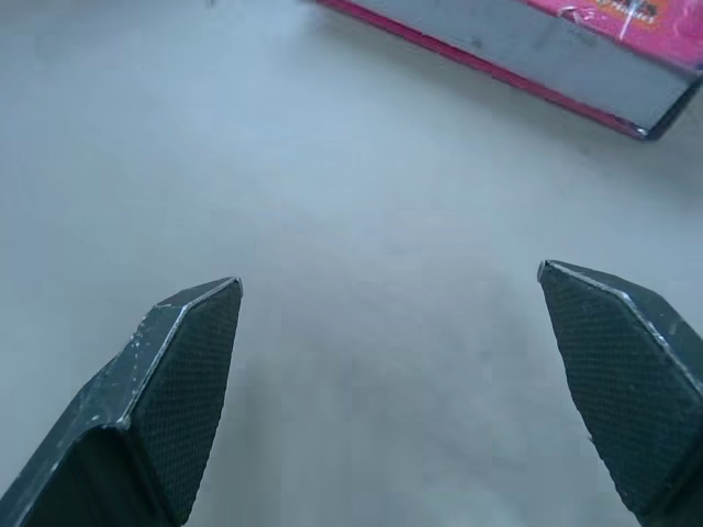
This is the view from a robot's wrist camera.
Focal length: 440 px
I'd like the distance from the camera to point x=141, y=357. Report lengths in centimeters.
=> 6.3 cm.
Does the gap between the lens and point x=189, y=299 exceed 4 cm?
=> Yes.
Give me the difference in range between point x=475, y=107 and point x=620, y=426, the first being farther. Report lengths in centimeters.
=> 9.1 cm.
Please identify which of point x=193, y=436 and point x=411, y=475 is nearest the camera.
=> Point x=193, y=436.
Camera-to-point x=377, y=503 range (centimeters)?
=> 9.9 cm.
Between point x=620, y=426 and point x=411, y=475, how far is it (centimeters)?
=> 4.9 cm.
